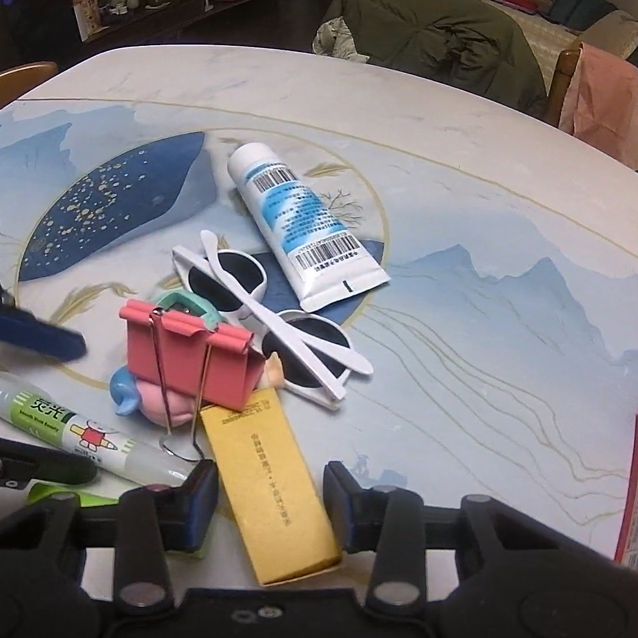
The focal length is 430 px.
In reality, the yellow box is 3.0 cm wide.
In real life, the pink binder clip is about 5.4 cm long.
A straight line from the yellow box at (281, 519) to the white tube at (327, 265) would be 13.9 cm long.
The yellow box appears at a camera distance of 14.4 cm.
